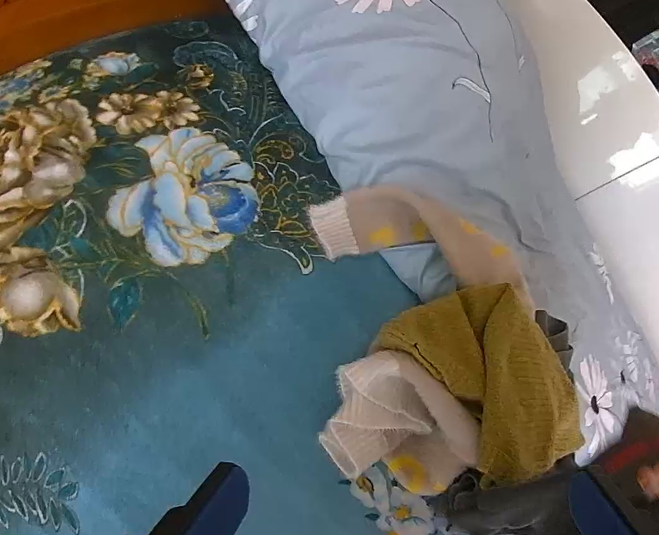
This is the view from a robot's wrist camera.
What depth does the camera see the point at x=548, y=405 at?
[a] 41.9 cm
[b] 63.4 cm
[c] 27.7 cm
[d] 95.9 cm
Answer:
[a]
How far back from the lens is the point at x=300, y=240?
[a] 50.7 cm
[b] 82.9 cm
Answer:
[a]
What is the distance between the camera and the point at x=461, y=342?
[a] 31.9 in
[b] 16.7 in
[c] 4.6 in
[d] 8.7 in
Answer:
[b]
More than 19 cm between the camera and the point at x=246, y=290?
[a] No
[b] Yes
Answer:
[b]
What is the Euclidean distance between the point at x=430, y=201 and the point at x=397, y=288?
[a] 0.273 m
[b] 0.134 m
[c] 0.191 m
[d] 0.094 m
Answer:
[b]
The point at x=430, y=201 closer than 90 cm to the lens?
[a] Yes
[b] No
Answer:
[a]
